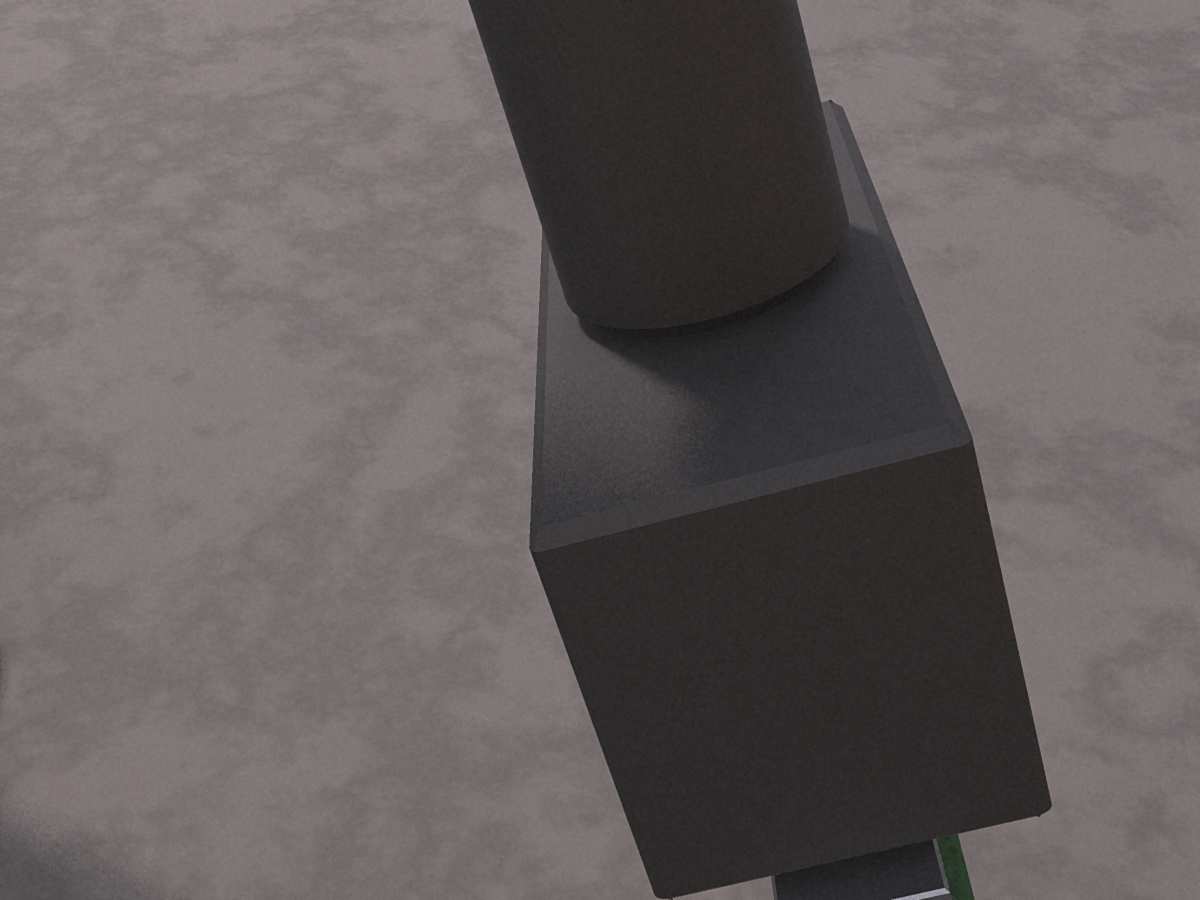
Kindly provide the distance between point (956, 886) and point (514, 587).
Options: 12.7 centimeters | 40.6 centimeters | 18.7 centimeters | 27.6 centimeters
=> 27.6 centimeters
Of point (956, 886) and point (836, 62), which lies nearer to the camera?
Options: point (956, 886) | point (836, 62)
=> point (956, 886)
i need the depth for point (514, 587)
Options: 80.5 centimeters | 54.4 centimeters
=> 54.4 centimeters
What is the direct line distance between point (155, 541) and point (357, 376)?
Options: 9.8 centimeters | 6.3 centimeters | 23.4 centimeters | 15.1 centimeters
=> 9.8 centimeters
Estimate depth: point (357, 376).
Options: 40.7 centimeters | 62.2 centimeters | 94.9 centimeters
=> 62.2 centimeters
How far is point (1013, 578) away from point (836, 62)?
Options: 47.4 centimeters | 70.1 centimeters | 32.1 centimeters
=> 32.1 centimeters
